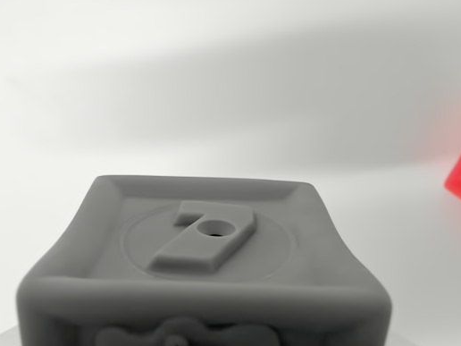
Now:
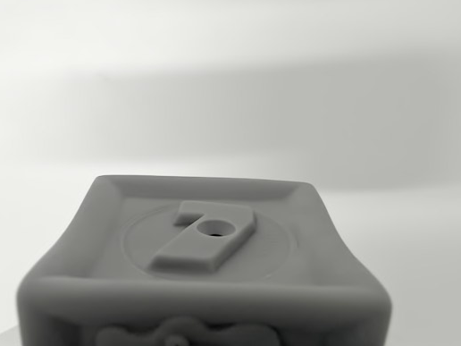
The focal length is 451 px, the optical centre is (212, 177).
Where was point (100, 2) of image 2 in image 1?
[0, 11]
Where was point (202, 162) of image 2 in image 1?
[119, 153]
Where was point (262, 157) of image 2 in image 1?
[175, 143]
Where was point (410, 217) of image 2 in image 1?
[324, 186]
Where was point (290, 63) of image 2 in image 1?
[187, 50]
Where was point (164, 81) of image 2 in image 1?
[71, 80]
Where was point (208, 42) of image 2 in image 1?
[106, 38]
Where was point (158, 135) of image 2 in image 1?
[73, 131]
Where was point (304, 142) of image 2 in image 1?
[212, 124]
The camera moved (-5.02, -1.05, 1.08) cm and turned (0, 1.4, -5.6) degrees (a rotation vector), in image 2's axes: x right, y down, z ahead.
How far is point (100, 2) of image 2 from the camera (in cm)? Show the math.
Match in image 1: (0, 11)
Lens distortion: small
Corrected for the turn = (0, 11) rotated by (0, -1.4, 5.6) degrees = (4, -12)
Disparity in x = 4 − 100 = -96 px
Pixels from centre = 4 − 212 = -208 px
Depth = (focal length × move right − pixels from centre × move ahead) ÷ disparity = (451 × (-5.02) − (-208) × 1.08) ÷ (-96) = (-2264.02 − (-224.64)) ÷ (-96) = -2039.38 ÷ (-96) = 21.2 cm
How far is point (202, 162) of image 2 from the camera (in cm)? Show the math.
Match in image 1: (119, 153)
Lens distortion: small
Corrected for the turn = (119, 153) rotated by (0, -1.4, 5.6) degrees = (110, 143)
Disparity in x = 110 − 202 = -92 px
Pixels from centre = 110 − 212 = -102 px
Depth = (focal length × move right − pixels from centre × move ahead) ÷ disparity = (451 × (-5.02) − (-102) × 1.08) ÷ (-92) = (-2264.02 − (-110.16)) ÷ (-92) = -2153.86 ÷ (-92) = 23.4 cm
